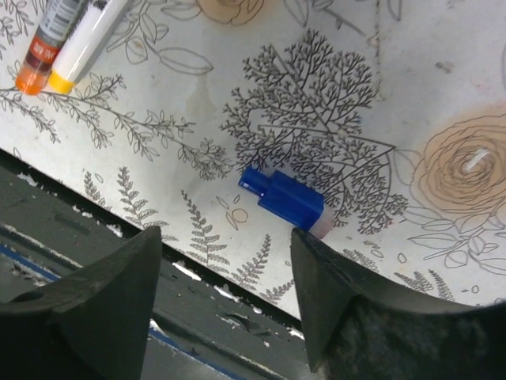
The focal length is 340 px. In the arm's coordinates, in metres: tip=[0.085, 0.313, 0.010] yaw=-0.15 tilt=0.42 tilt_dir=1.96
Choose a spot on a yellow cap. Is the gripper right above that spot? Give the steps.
Yellow cap: pixel (60, 85)
Spot straight below the gripper: (229, 223)
Offset right in the image ≈ -0.063 m
Offset up in the image ≈ 0.060 m
Image right, in the arm's axes = (cos(yaw), sin(yaw)) = (cos(-0.15), sin(-0.15)) = (0.989, -0.149)
Image up, in the arm's axes = (-sin(yaw), cos(yaw)) = (0.149, 0.989)
Move = offset right × image right + offset up × image up = -0.063 × (0.989, -0.149) + 0.060 × (0.149, 0.989) = (-0.053, 0.069) m
Goal = tip + move = (0.085, 0.313) + (-0.053, 0.069) = (0.032, 0.382) m
Distance to move = √((-0.053)² + 0.069²) = 0.087 m
Lined up (within 0.02 m)? 0.087 ≥ 0.02, so no
